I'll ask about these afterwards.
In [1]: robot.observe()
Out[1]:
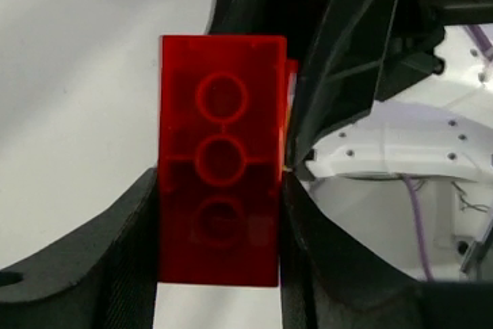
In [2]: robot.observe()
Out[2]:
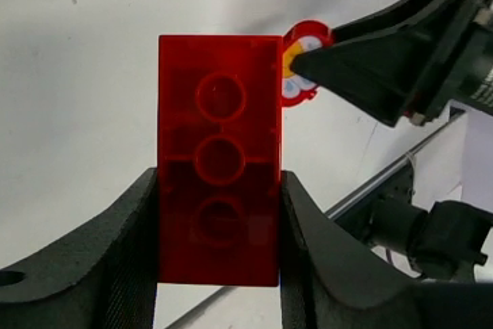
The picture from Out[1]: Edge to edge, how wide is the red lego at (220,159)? 1.2 inches.
